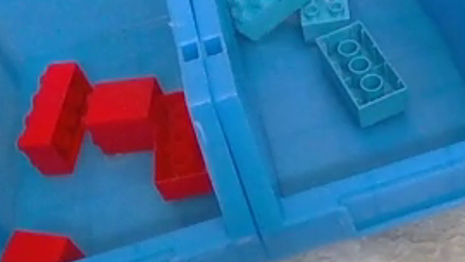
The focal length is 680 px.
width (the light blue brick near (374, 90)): 3.4cm
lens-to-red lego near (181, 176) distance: 37.5cm
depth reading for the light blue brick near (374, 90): 39.1cm
